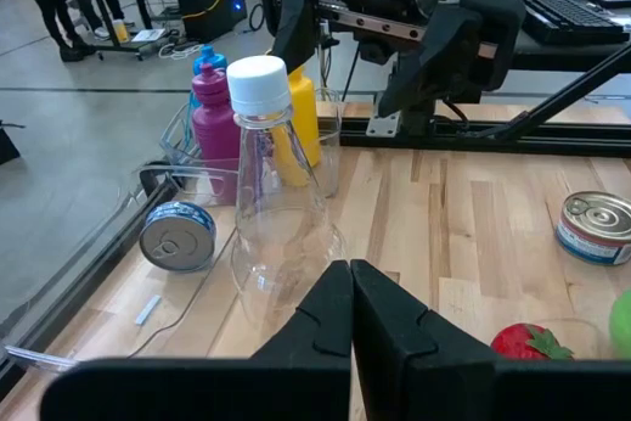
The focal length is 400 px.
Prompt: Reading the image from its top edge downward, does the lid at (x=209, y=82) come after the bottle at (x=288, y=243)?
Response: no

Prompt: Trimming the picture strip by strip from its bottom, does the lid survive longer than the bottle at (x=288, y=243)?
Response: yes

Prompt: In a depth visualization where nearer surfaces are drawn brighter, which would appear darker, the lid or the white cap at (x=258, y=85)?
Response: the lid

